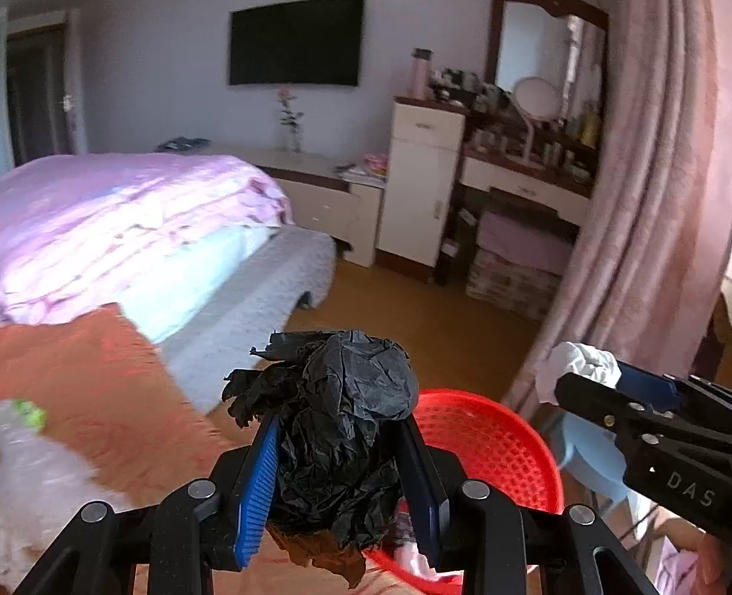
Of the two, the crumpled black paper wad at (335,419) and the red basket at (489,437), the one nearest the camera is the crumpled black paper wad.
In this image, the depth of the orange blanket at (111,401) is roughly 0.232 m.
As the crow flies, the point at (137,115) to the orange blanket at (111,401) is 3.369 m.
In camera coordinates, the point at (165,139) has a depth of 2.481 m.
